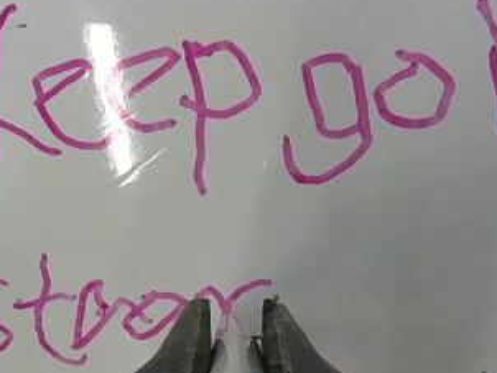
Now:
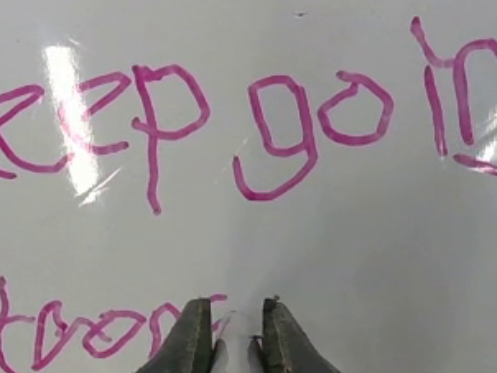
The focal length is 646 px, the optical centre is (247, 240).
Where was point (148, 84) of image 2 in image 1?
[198, 60]
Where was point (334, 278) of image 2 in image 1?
[384, 266]
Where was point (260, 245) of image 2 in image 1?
[308, 230]
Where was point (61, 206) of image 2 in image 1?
[105, 184]
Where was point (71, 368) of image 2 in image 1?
[111, 349]
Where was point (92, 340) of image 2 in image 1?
[133, 322]
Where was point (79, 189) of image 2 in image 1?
[124, 167]
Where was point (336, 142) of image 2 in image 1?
[392, 124]
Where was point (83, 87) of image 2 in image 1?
[130, 63]
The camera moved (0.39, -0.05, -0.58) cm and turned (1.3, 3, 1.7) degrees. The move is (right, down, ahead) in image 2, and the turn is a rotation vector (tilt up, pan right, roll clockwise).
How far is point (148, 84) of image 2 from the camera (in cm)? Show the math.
Match in image 1: (198, 60)
Lens distortion: small
Without the rotation = (198, 60) rotated by (-1.3, -3, -1.7) degrees = (159, 77)
Parallax in x = 159 − 148 = 11 px
Pixels from centre = 159 − 247 = -88 px
Depth = (focal length × move right − pixels from centre × move ahead) ÷ parallax = (646 × 0.39 − (-88) × (-0.58)) ÷ 11 = (251.94 − 51.04) ÷ 11 = 200.9 ÷ 11 = 18.3 cm
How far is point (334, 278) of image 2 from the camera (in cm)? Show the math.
Match in image 1: (384, 266)
Lens distortion: small
Without the rotation = (384, 266) rotated by (-1.3, -3, -1.7) degrees = (350, 277)
Parallax in x = 350 − 334 = 16 px
Pixels from centre = 350 − 247 = 103 px
Depth = (focal length × move right − pixels from centre × move ahead) ÷ parallax = (646 × 0.39 − 103 × (-0.58)) ÷ 16 = (251.94 − (-59.74)) ÷ 16 = 311.68 ÷ 16 = 19.5 cm
